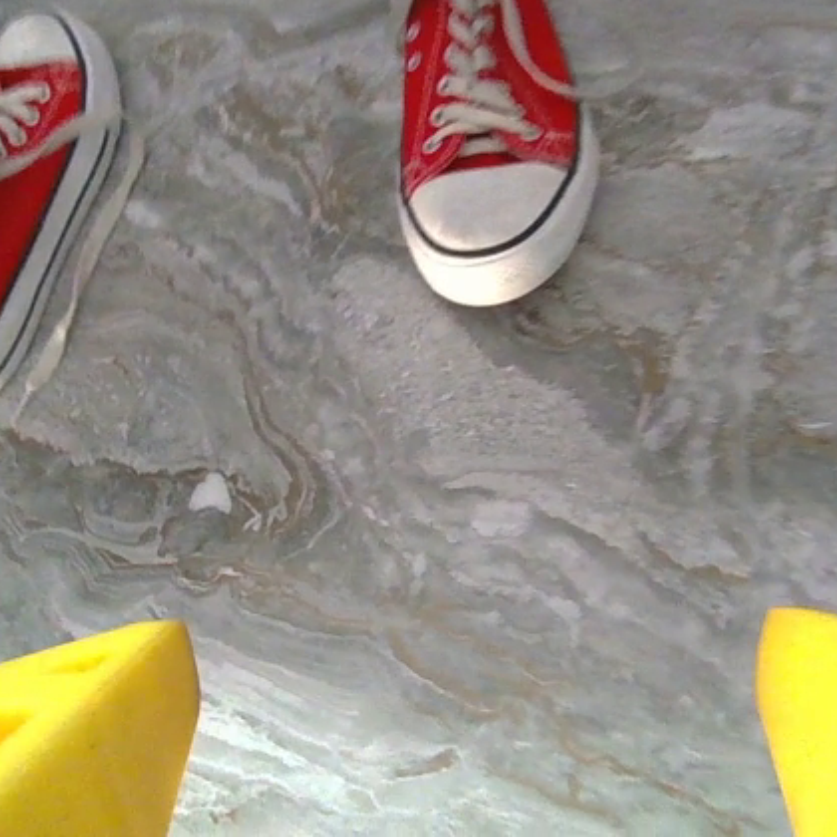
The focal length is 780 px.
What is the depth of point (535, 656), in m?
0.284
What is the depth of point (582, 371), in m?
0.325
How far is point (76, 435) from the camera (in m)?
0.381
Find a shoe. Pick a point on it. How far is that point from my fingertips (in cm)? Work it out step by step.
Where the fingertips would meet: at (475, 654), depth ≈ 9.3 cm
Shoe: at (501, 158), depth ≈ 33.4 cm
Forward = object depth − fingertip depth = 33.4 − 9.3 = 24.1 cm
Right of the fingertips ≈ 1.4 cm
Down from the fingertips ≈ -12.2 cm
Distance = √(forward² + right² + down²) = √(24.1² + 1.4² + (-12.2)²) = 27.0 cm
